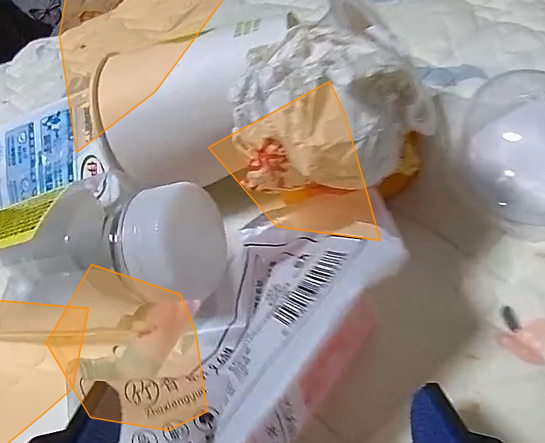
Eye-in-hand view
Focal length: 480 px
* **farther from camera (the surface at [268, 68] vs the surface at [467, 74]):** The surface at [467, 74].
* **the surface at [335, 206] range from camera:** 6 inches.
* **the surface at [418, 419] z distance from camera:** 4 inches.
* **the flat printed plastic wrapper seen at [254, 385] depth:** 4 inches.
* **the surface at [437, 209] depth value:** 7 inches.
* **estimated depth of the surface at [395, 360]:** 6 inches.
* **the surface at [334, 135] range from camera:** 5 inches.
